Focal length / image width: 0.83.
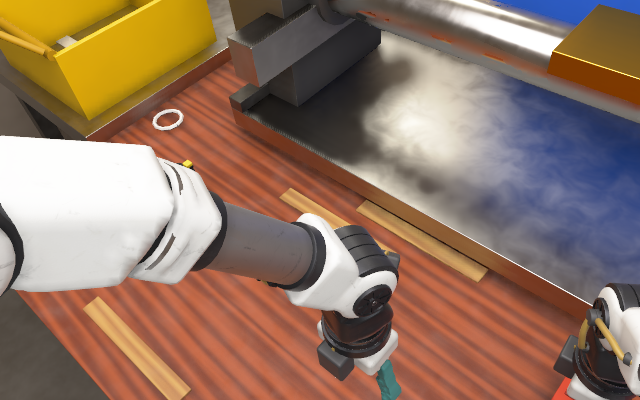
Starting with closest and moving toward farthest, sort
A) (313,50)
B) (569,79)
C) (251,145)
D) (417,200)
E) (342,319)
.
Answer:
(342,319), (569,79), (417,200), (313,50), (251,145)

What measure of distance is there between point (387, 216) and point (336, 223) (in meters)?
0.10

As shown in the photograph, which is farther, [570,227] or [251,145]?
[251,145]

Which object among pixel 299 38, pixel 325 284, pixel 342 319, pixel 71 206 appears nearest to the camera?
pixel 71 206

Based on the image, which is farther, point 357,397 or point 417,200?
point 417,200

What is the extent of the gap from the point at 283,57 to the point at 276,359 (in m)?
0.58

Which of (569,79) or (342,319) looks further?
(569,79)

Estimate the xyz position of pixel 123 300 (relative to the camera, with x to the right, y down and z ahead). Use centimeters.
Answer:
(-36.6, 18.7, 100.0)

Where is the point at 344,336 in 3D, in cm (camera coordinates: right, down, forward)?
(2.2, 12.2, 48.1)

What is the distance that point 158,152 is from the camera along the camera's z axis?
4.165 feet

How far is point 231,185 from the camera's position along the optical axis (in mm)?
1174

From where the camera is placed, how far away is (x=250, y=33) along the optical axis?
1033mm

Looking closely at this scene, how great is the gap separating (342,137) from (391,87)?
0.20 m

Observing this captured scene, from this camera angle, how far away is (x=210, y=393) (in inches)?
34.05

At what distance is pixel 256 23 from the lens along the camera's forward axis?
105.6 centimetres

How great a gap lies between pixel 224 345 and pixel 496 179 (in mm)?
584

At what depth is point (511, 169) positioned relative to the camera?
103.2 centimetres

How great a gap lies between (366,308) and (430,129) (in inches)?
29.43

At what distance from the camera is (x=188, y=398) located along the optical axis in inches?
33.96

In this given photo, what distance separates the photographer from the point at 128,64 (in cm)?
132.3

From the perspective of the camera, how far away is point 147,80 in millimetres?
1386

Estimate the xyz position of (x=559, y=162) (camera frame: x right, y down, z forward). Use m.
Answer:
(0.460, -0.072, 1.032)

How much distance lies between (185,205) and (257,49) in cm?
77.1
